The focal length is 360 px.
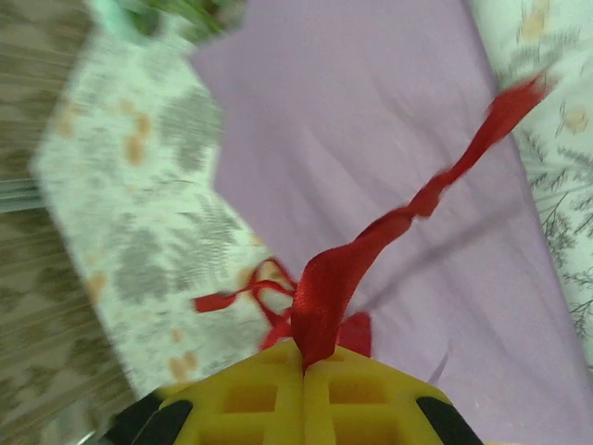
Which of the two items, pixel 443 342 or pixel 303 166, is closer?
pixel 443 342

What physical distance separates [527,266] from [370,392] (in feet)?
0.673

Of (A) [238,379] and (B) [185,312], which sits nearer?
(A) [238,379]

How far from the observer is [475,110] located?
0.220 metres

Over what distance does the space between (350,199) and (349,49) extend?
11.2 cm

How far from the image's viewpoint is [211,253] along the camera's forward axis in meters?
0.416

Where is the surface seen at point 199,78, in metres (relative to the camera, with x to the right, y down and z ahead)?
(-0.103, -0.149, 0.373)

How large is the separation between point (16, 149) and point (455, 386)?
0.700 m

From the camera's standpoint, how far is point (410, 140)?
0.249 metres

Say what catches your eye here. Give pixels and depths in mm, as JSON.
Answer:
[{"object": "paper", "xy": [371, 140], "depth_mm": 269}]

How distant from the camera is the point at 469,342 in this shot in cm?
26.0

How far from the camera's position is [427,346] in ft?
0.913

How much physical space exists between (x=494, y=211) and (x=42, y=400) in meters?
0.680

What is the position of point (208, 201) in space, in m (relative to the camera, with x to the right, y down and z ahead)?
(-0.102, -0.023, 0.404)

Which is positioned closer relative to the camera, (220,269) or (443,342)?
(443,342)

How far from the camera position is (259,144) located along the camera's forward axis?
34.7 cm

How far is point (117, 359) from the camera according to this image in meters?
0.654

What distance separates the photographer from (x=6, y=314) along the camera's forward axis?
22.69 inches
